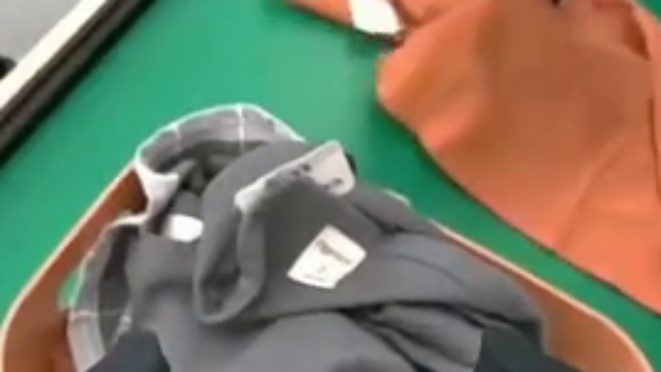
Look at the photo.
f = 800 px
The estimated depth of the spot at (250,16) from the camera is 61.8 cm.
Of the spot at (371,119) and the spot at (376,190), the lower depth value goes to the spot at (376,190).
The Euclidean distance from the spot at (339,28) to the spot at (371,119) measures 8.8 cm.
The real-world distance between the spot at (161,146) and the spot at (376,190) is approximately 10.6 cm.
